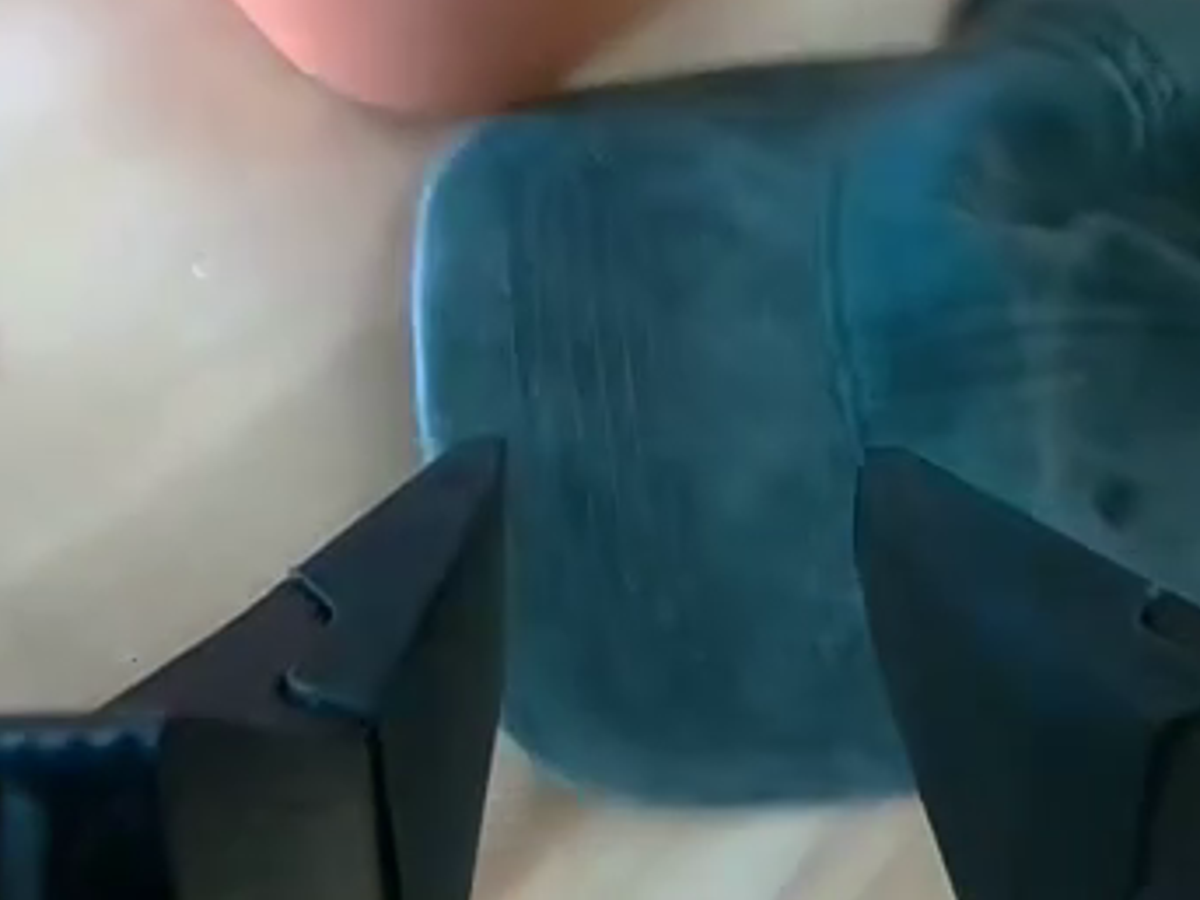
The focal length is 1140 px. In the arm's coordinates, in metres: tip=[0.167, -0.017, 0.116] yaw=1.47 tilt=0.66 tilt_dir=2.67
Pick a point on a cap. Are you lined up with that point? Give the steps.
Cap: pixel (1005, 369)
Where the gripper would land if it went straight down: (473, 549)
Gap right in the image ≈ 0.093 m
Gap up in the image ≈ 0.032 m
Image right, in the arm's axes = (cos(yaw), sin(yaw)) = (cos(1.47), sin(1.47)) = (0.101, 0.995)
Image up, in the arm's axes = (-sin(yaw), cos(yaw)) = (-0.995, 0.101)
Move = gap right × image right + gap up × image up = 0.093 × (0.101, 0.995) + 0.032 × (-0.995, 0.101) = (-0.022, 0.096) m
New position = tip + move = (0.167, -0.017) + (-0.022, 0.096) = (0.145, 0.079) m
Distance to move = √((-0.022)² + 0.096²) = 0.098 m
Lined up (within 0.02 m)? 0.098 ≥ 0.02, so no
